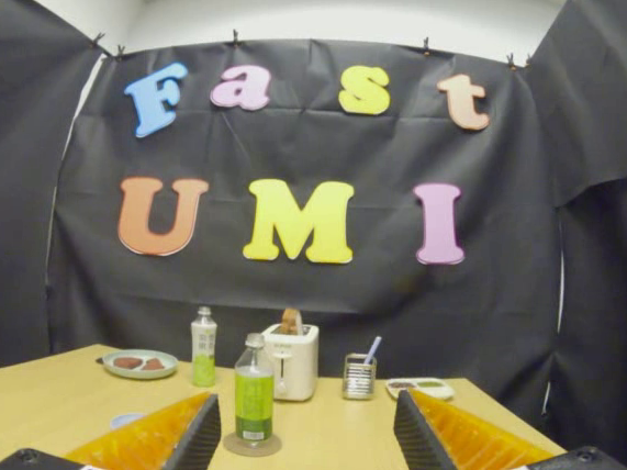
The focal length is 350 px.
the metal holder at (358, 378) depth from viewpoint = 75.6 cm.
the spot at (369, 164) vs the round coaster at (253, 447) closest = The round coaster at (253, 447).
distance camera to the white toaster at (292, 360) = 71.8 cm.
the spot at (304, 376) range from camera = 71.6 cm.
